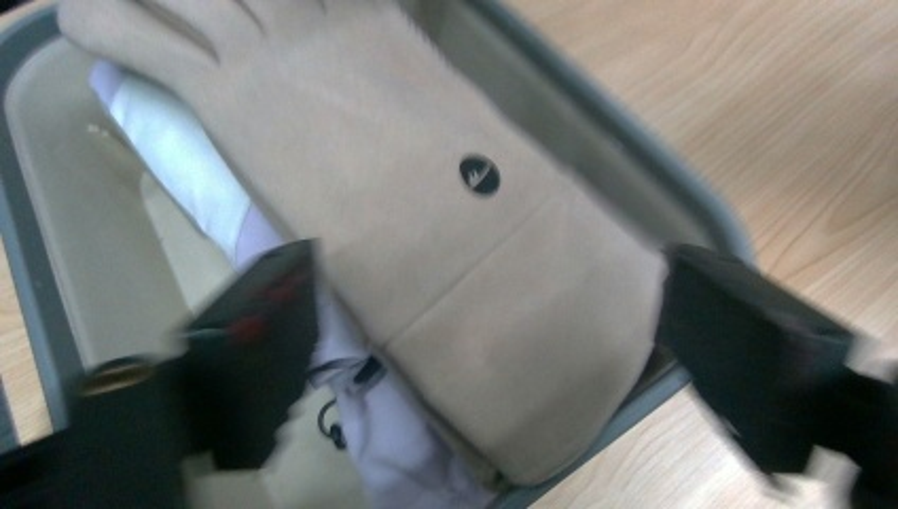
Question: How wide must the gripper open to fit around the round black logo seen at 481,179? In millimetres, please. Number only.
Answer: 12

